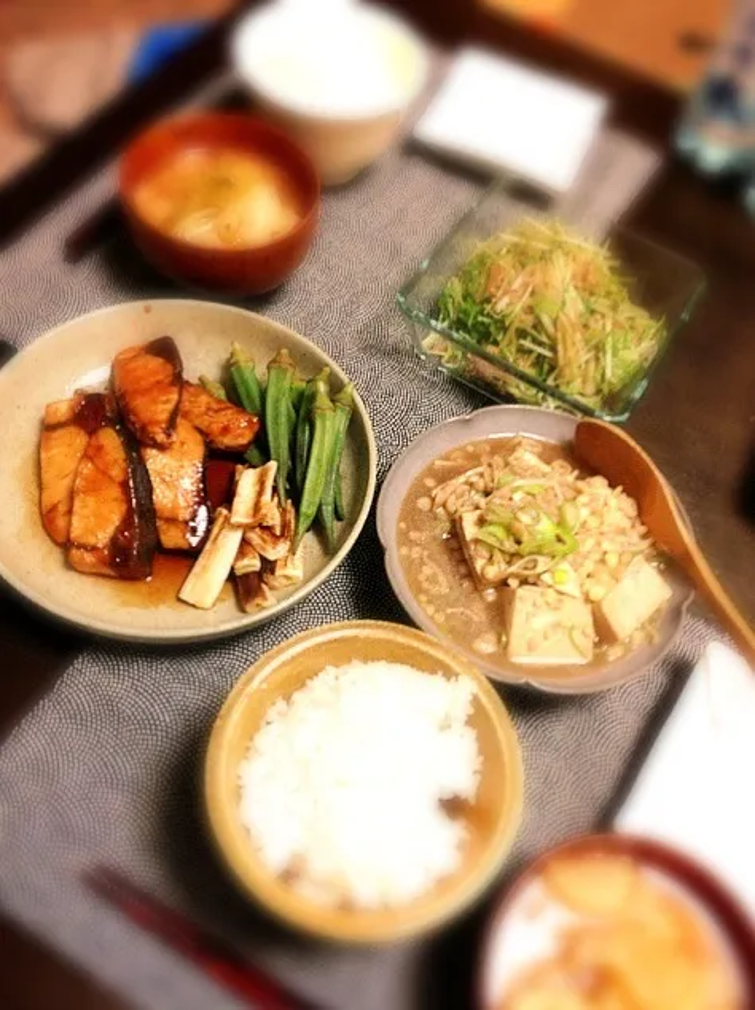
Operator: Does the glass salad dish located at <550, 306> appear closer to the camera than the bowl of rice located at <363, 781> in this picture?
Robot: no
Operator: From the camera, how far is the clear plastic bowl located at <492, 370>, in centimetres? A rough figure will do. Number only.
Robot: 75
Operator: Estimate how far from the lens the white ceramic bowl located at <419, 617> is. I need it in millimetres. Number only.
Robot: 646
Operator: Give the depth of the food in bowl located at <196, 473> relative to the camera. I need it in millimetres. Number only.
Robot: 677
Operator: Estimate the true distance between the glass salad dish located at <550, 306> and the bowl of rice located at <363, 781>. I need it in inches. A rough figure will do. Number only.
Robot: 11
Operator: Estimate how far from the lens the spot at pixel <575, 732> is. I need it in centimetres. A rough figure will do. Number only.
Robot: 65
